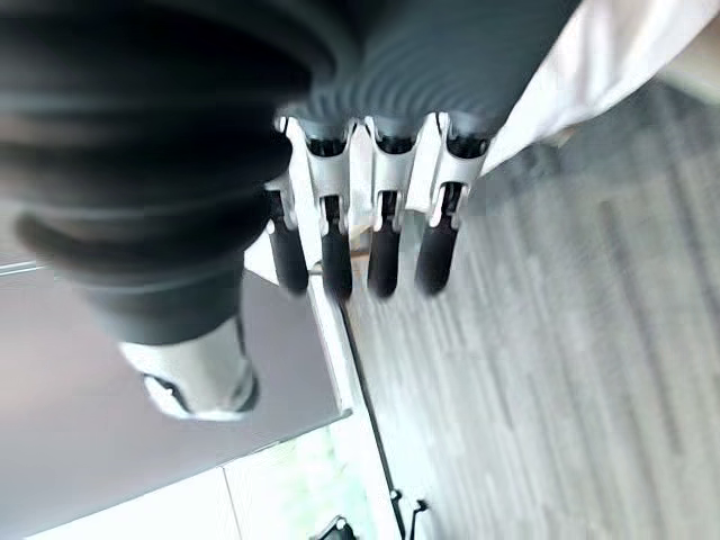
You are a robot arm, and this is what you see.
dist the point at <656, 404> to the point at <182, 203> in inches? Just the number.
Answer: 34.0
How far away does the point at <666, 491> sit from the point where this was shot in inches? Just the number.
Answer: 25.9
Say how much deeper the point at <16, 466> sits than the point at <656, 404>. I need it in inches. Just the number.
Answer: 19.9
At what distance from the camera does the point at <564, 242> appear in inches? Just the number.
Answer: 28.2
